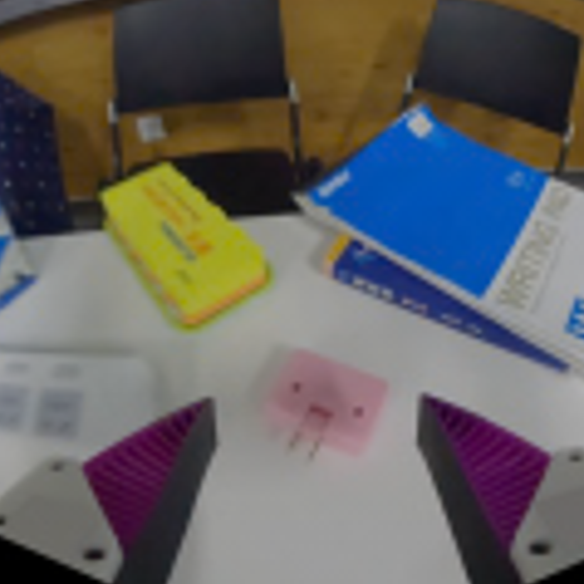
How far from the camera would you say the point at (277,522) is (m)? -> approximately 0.224m
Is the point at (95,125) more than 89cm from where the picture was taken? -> yes
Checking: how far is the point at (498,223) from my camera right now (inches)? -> approximately 13.8in
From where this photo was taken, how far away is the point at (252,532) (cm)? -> approximately 22.0cm
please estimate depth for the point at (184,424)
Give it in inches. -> approximately 5.5in
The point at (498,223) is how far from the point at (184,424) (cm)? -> approximately 32.3cm
